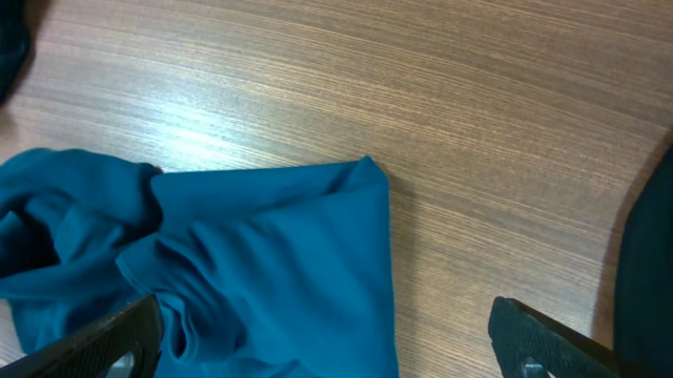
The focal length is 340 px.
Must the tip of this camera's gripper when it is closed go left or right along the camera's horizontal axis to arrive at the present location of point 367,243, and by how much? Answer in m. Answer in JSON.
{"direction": "right", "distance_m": 0.027}

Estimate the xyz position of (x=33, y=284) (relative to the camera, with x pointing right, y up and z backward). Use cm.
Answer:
(-24.9, -8.0, -28.0)

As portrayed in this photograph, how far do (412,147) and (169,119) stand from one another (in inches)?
9.74

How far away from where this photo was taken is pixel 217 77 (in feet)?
1.144

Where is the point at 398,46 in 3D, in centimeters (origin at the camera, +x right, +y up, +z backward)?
(6.2, 13.4, -32.2)

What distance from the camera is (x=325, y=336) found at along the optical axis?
260mm

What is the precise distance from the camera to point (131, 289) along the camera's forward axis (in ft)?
0.990

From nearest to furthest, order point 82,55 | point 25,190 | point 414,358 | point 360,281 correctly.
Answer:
point 360,281 → point 414,358 → point 25,190 → point 82,55

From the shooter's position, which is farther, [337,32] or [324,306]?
[337,32]

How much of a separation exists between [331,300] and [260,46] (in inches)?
10.06

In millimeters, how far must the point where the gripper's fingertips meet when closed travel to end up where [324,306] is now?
179

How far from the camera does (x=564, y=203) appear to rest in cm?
28.4

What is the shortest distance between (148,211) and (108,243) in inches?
1.64

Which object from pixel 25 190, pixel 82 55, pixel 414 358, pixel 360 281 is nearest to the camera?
pixel 360 281

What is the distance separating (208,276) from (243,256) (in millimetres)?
32

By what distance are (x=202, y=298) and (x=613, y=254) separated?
1.098 feet

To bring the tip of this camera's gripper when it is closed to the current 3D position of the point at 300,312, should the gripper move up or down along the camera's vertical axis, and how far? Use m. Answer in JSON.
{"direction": "down", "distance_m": 0.062}

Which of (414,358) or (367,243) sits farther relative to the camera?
(414,358)

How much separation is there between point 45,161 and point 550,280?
0.480 meters

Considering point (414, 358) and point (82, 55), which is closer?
point (414, 358)

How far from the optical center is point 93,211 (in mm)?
309

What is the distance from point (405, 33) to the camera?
0.323 meters

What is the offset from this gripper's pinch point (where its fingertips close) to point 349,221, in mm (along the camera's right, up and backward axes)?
(13, 9, -177)

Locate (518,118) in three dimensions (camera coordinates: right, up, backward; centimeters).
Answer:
(16.3, 6.2, -29.8)

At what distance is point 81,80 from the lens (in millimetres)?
375

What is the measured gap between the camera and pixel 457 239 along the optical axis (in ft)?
0.964

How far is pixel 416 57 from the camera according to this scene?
31.8 centimetres
